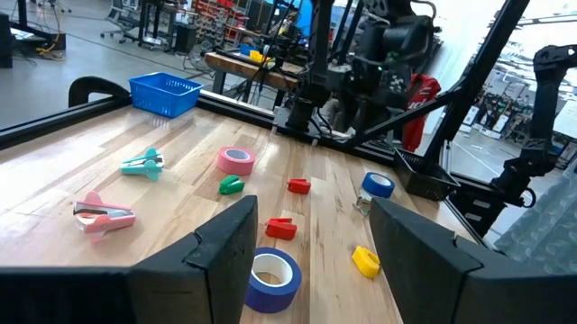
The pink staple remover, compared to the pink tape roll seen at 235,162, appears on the left side in the image.
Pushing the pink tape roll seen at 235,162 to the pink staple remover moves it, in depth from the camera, closer
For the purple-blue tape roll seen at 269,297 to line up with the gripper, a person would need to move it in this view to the right.
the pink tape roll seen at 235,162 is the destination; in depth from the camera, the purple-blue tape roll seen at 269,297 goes farther
